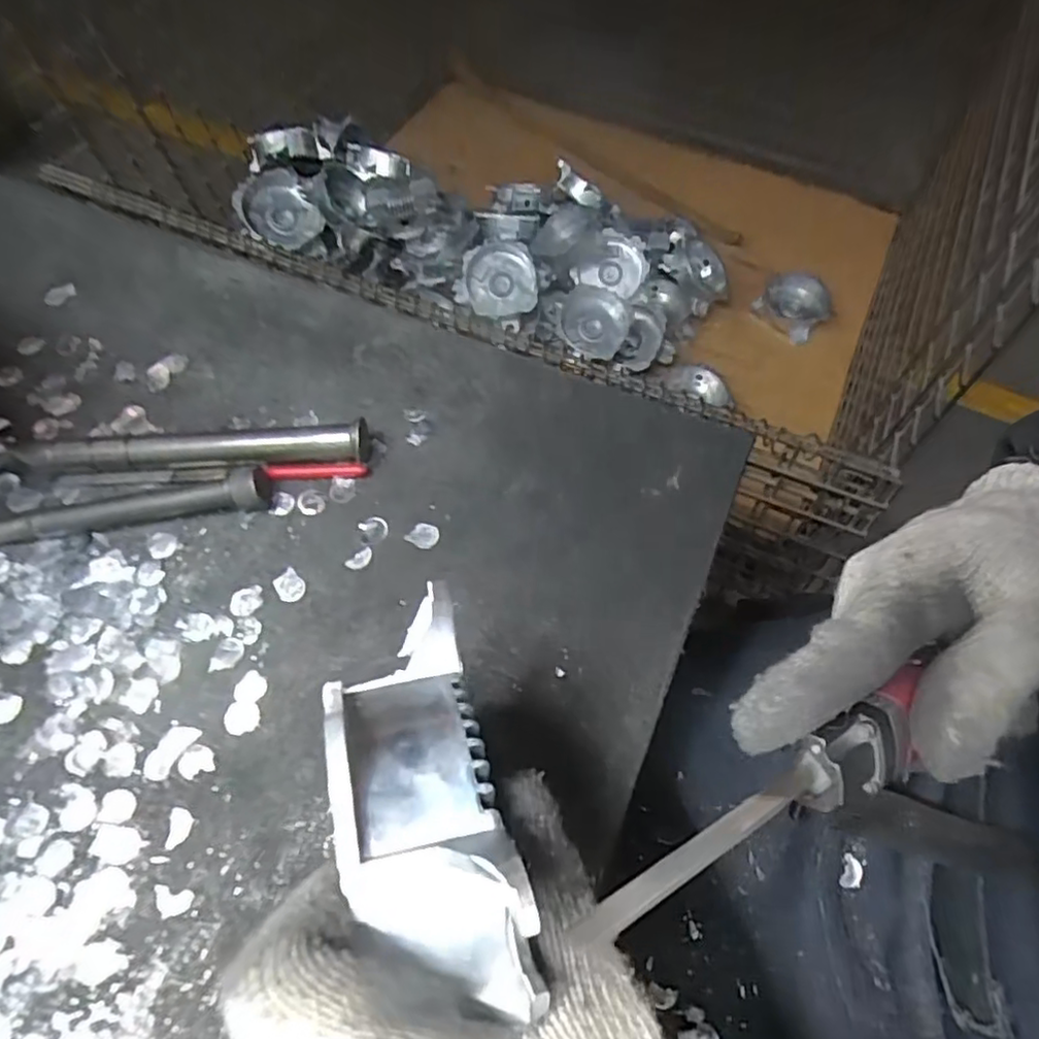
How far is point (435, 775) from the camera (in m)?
0.17
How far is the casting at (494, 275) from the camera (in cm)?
114.6
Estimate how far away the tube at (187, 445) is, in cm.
37.4
